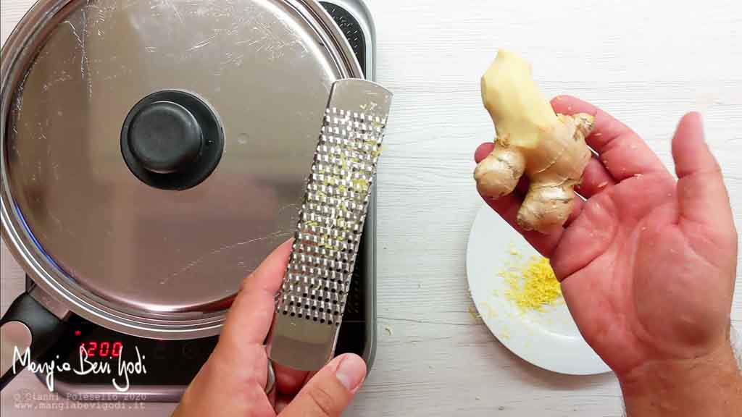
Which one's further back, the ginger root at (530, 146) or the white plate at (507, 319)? white plate
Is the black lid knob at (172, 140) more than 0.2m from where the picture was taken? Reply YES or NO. YES.
